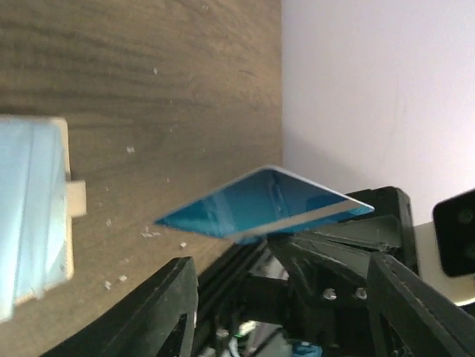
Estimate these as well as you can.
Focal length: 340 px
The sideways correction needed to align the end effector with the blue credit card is 0.5 cm to the left.
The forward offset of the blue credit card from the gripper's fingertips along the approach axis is 3.9 cm.
